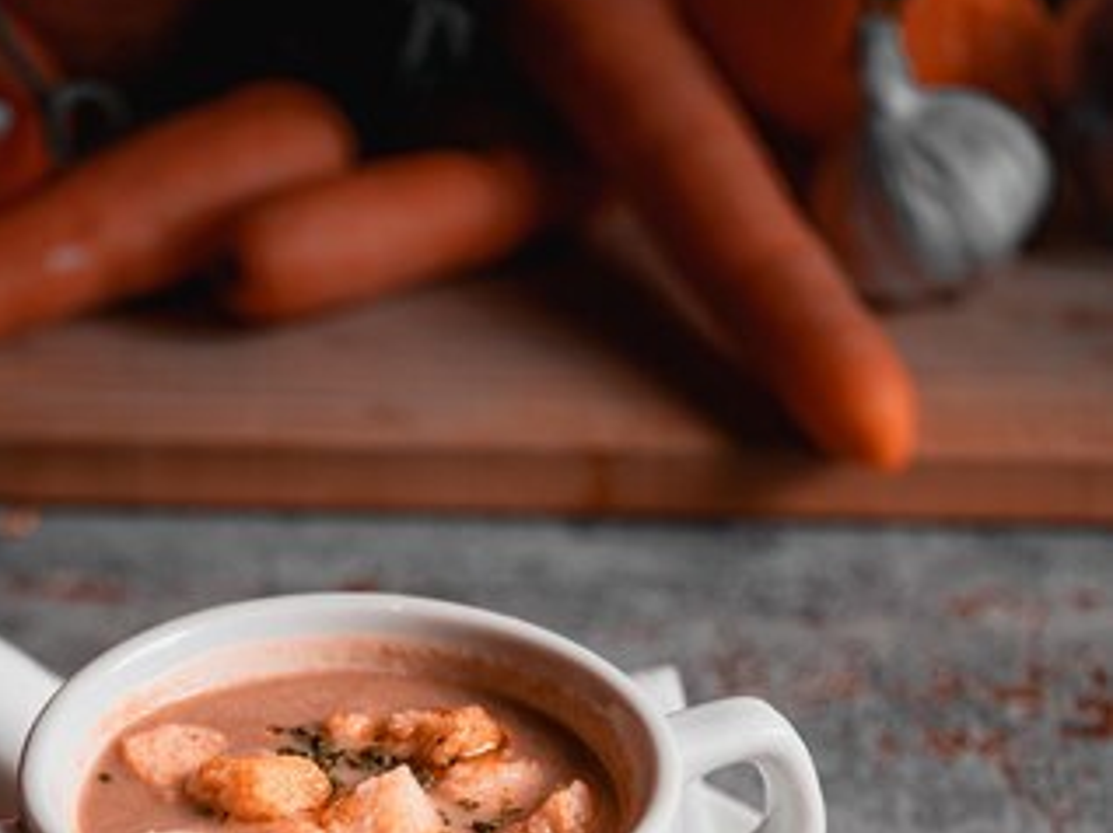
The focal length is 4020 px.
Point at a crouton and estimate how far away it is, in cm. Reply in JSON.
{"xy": [260, 785], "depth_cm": 65.5}
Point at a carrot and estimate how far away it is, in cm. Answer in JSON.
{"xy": [75, 236], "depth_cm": 96.4}
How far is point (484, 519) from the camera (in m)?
0.928
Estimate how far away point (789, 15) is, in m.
1.021
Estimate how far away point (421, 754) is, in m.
0.676
